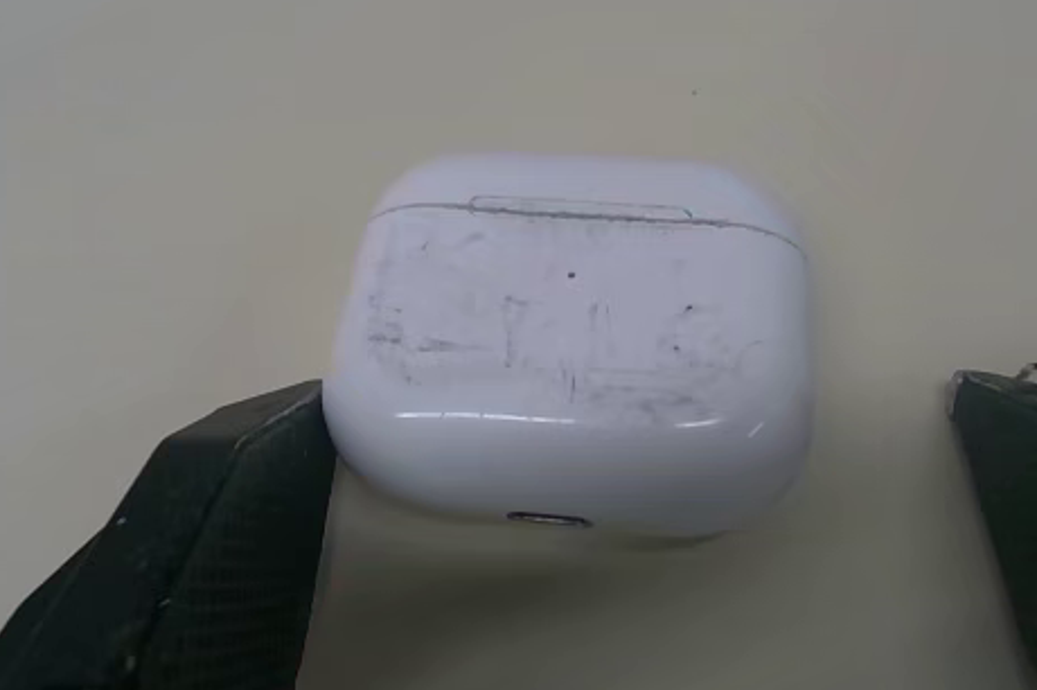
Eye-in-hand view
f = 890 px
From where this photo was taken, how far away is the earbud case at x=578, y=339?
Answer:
3.4 in
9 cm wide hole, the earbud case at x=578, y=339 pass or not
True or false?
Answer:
true
